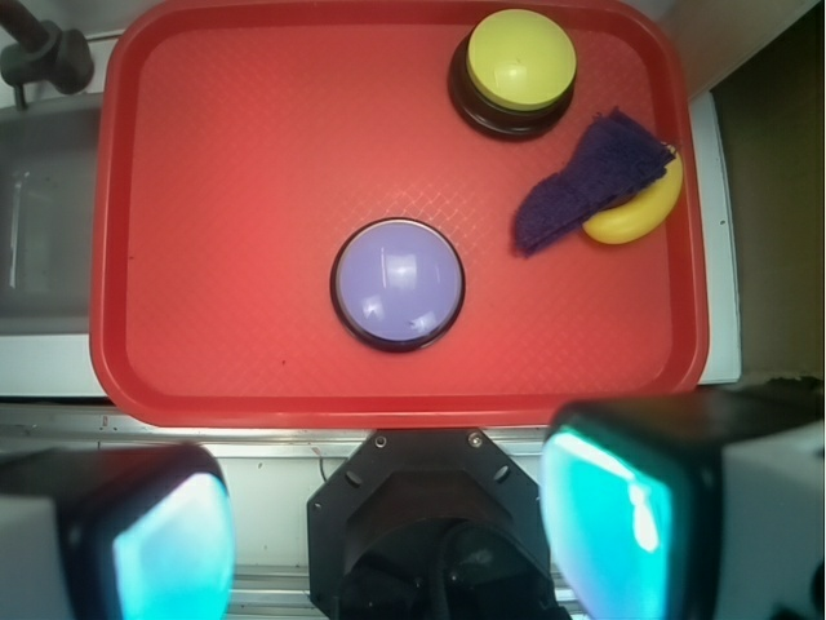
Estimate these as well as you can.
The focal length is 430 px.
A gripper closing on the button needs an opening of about 80 millimeters.
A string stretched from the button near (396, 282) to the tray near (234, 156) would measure 148 millimeters.
